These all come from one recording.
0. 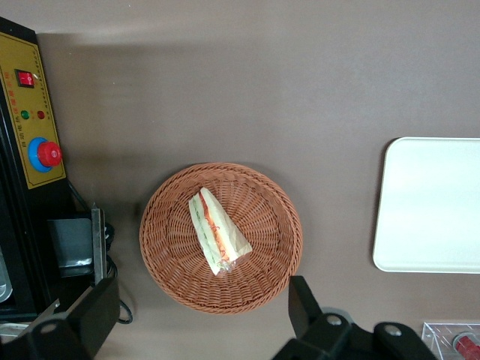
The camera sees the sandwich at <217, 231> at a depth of 0.472 meters.
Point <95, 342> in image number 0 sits 0.119 meters from the camera.
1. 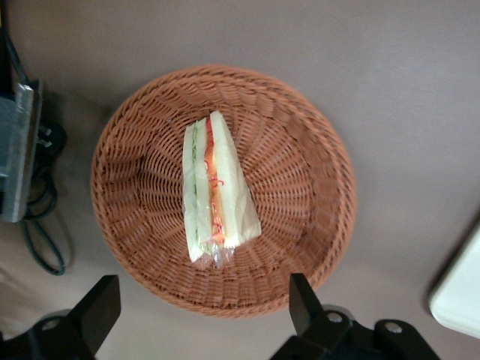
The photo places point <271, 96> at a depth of 0.274 meters.
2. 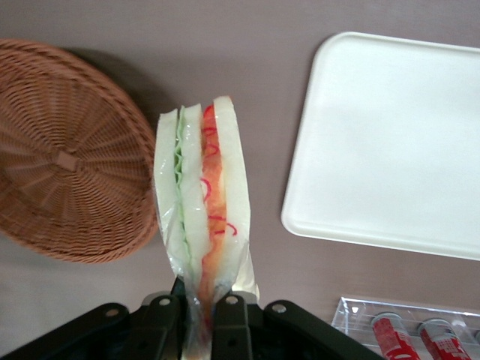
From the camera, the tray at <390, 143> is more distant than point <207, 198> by 0.221 meters.
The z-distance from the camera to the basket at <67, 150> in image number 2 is 0.383 meters.
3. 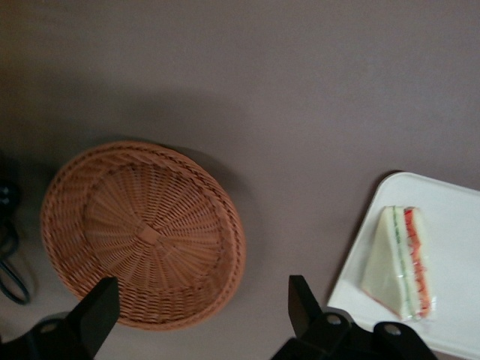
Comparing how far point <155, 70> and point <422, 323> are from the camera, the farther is point <422, 323>.
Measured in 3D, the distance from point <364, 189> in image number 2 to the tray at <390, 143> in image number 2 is 0.069 meters.
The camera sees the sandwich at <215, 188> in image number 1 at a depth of 0.265 meters.
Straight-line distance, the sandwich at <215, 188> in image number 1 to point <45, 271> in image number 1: 0.364 meters.
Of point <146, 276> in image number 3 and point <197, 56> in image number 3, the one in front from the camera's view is point <197, 56> in image number 3.
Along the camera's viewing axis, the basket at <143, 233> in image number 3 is 0.440 meters out.
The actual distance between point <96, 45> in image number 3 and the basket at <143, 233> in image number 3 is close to 0.268 meters.
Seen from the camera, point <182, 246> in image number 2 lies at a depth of 0.133 meters.
